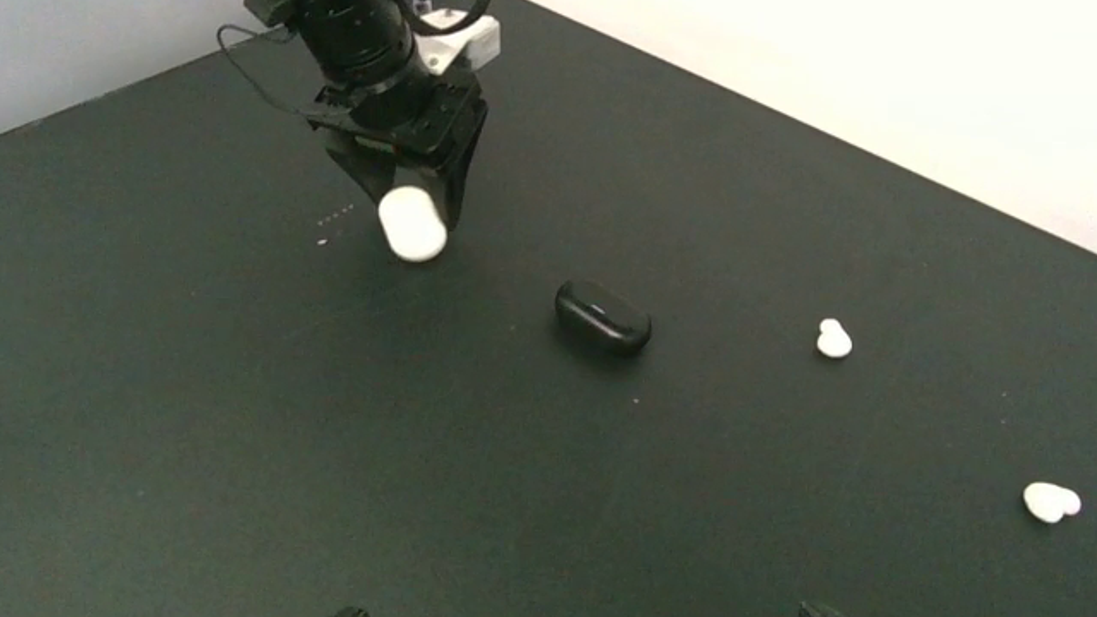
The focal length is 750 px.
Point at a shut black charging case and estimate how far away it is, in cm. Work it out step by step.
Position in the image: (600, 316)
Endpoints: (556, 295), (646, 340)
Size in pixels = sqrt((646 - 556)^2 + (340 - 295)^2) = 101 px
True size: about 6.4 cm
Distance from the camera = focal length * true size / size in pixels = 750 * 6.4 / 101 = 47.5 cm
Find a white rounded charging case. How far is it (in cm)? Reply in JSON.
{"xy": [412, 225], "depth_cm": 49.5}
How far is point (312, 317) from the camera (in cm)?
47.3
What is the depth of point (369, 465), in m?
0.401
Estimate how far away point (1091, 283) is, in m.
0.564
